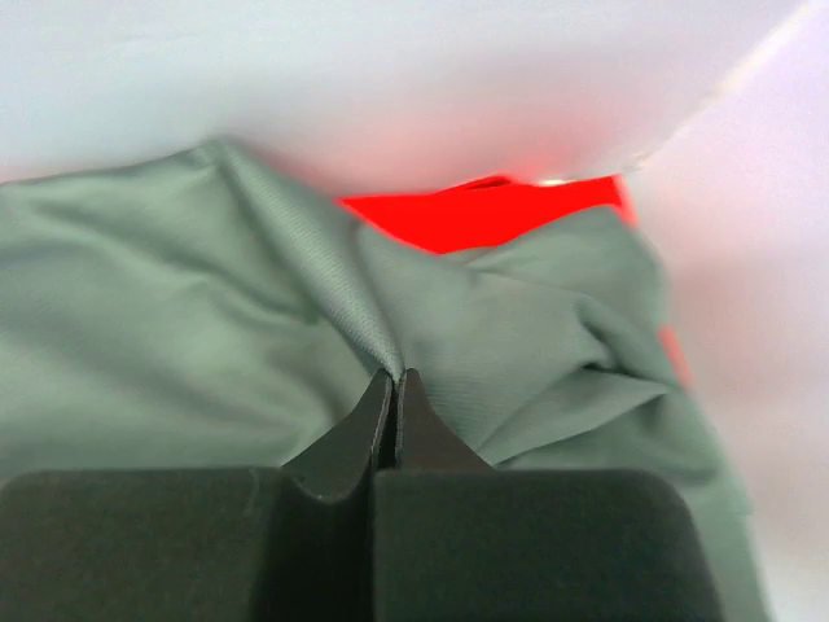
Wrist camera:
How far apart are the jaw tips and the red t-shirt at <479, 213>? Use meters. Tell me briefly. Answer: The fingertips are 0.081 m from the red t-shirt at <479, 213>.
